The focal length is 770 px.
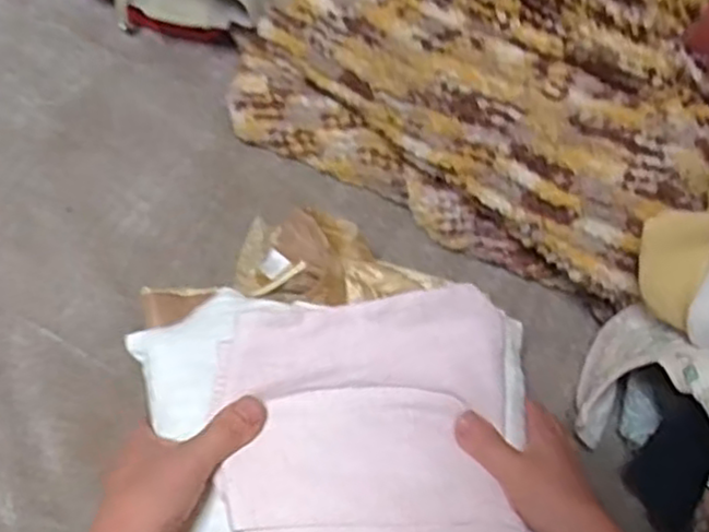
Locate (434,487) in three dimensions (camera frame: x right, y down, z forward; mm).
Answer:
(46, 134, 458)

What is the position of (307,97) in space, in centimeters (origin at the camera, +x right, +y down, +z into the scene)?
(-4.2, -13.7, 65.0)

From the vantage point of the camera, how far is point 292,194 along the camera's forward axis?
2.115 ft

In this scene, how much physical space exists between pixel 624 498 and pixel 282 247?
30.5 centimetres

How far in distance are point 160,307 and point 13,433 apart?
5.26 inches

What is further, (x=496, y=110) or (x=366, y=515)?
(x=496, y=110)

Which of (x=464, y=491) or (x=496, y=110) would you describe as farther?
(x=496, y=110)

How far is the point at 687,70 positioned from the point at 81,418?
497 mm

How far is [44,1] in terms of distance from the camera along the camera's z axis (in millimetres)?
736

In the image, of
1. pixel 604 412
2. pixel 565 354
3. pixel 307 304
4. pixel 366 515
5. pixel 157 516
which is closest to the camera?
pixel 157 516

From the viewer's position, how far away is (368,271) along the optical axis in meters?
0.55

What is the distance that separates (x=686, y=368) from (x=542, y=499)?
0.11 meters

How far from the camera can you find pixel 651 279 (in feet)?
1.66

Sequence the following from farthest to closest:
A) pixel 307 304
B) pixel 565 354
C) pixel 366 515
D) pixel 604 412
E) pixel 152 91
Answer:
pixel 152 91
pixel 565 354
pixel 604 412
pixel 307 304
pixel 366 515

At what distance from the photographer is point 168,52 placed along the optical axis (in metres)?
0.72

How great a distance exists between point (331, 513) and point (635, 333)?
9.80 inches

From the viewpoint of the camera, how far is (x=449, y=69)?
58.7 centimetres

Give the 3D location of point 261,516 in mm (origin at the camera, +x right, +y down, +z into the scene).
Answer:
(-53, 141, 419)

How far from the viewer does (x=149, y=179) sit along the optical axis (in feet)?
2.10

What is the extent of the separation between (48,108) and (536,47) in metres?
0.41

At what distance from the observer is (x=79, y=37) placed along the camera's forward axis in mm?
723

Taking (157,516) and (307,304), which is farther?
(307,304)

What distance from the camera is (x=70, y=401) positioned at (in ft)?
1.74
